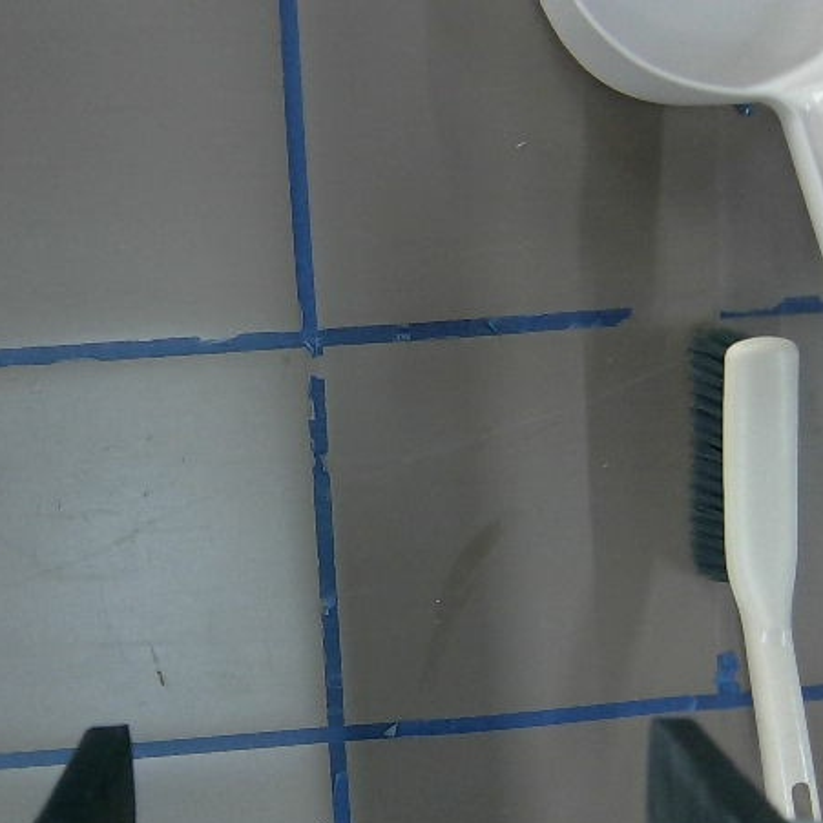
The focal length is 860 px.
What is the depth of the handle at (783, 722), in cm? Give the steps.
Actual size ~ 2.5 cm
Endpoints: (758, 726), (805, 720)
Size in the image = sqrt((805 - 758)**2 + (726 - 720)**2) = 47 px
Distance from the camera = focal length * actual size / size in the image = 860 * 2.5 / 47 = 45.7 cm
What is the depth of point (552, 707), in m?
0.521
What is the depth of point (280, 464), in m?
0.489
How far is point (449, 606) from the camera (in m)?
0.509
